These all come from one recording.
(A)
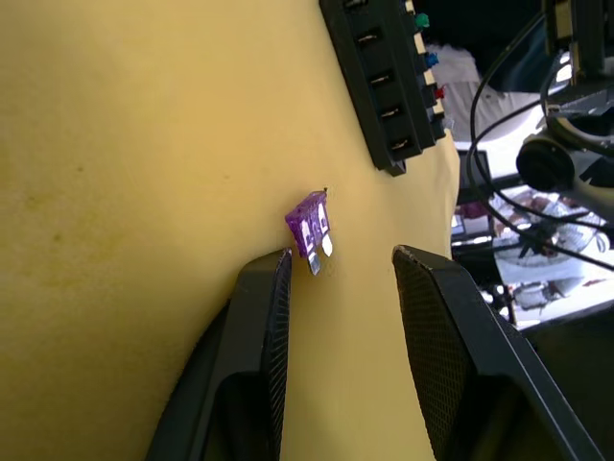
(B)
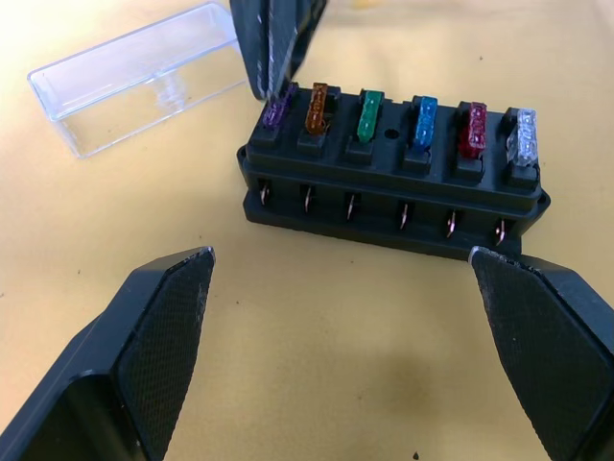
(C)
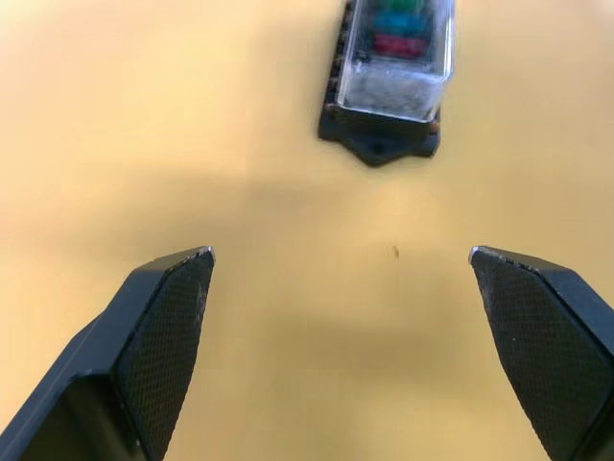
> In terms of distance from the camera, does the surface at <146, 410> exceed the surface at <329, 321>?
no
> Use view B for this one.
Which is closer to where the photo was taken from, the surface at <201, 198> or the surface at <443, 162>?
the surface at <443, 162>
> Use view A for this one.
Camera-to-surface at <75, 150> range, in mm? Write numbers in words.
sixty-one millimetres
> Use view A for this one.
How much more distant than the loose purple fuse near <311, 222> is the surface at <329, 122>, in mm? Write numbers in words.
forty-four millimetres
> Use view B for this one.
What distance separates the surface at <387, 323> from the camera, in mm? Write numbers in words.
one hundred sixteen millimetres
